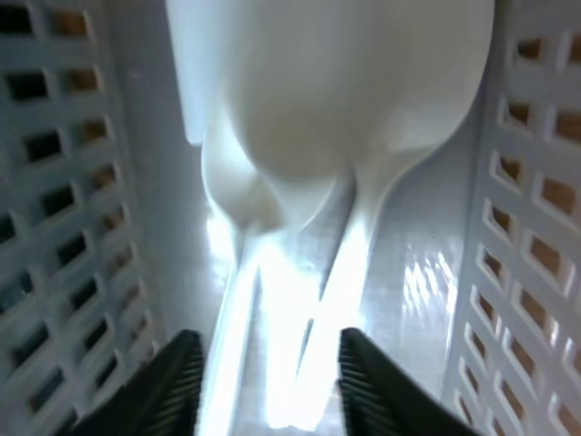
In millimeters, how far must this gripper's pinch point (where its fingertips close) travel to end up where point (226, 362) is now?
53

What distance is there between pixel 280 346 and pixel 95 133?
0.093 m

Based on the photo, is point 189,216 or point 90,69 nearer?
point 90,69

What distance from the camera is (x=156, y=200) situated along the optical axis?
0.119m

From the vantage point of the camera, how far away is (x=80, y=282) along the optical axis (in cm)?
9.5

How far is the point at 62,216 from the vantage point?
0.292 feet

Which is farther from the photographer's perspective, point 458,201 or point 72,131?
point 458,201

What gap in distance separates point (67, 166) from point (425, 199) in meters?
0.099

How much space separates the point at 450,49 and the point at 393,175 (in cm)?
3.5

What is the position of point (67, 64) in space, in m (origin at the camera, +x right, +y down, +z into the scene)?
(-0.054, -0.037, 0.091)

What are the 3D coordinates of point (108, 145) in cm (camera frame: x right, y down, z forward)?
(-5.2, -2.0, 10.8)

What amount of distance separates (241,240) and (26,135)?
64mm

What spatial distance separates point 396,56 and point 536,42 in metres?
0.032

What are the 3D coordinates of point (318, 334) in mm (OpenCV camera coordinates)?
(10, 40, 136)

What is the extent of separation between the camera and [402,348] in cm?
13.9

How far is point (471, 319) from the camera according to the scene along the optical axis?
0.127 meters

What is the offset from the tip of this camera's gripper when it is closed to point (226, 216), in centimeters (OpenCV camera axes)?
(-1.3, -3.5, 2.4)

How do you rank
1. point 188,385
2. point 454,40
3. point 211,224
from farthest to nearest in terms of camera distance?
point 211,224 > point 454,40 > point 188,385

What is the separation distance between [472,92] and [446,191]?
0.028 m

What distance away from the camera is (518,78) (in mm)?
101

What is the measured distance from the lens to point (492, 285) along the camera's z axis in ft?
0.386

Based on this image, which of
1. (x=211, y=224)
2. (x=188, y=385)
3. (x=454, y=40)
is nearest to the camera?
(x=188, y=385)

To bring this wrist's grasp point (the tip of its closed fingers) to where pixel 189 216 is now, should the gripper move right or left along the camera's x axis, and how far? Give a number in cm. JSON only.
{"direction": "left", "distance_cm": 2.5}

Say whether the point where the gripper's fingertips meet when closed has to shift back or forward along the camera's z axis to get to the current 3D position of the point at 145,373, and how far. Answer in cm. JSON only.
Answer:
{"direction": "back", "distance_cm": 2.5}

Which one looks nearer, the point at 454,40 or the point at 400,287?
the point at 454,40

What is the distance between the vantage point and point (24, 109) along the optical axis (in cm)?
7.8

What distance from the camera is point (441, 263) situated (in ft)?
0.412
